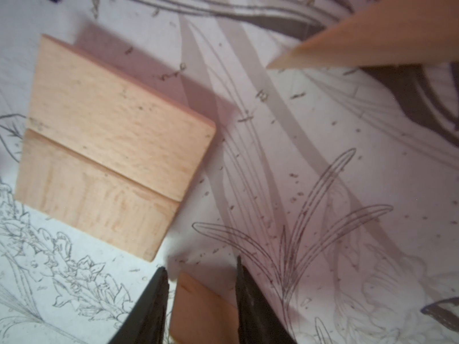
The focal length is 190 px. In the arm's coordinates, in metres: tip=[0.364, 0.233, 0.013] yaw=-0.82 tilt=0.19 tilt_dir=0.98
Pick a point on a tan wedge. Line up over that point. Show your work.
Tan wedge: at (202, 310)
Going straight down, the gripper lands at: (203, 273)
Error right in the picture ≈ 0.000 m
Error up in the picture ≈ -0.008 m
Picture right, in the arm's axes = (cos(yaw), sin(yaw)) = (cos(-0.82), sin(-0.82)) = (0.682, -0.731)
Picture up, in the arm's axes = (-sin(yaw), cos(yaw)) = (0.731, 0.682)
Move = error right × picture right + error up × picture up = 0.000 × (0.682, -0.731) + (-0.008) × (0.731, 0.682) = (-0.006, -0.005) m
Goal = tip + move = (0.364, 0.233) + (-0.006, -0.005) = (0.358, 0.228) m
Distance to move = √((-0.006)² + (-0.005)²) = 0.008 m
Lined up before the move (within 0.02 m)? 0.008 < 0.02, so yes
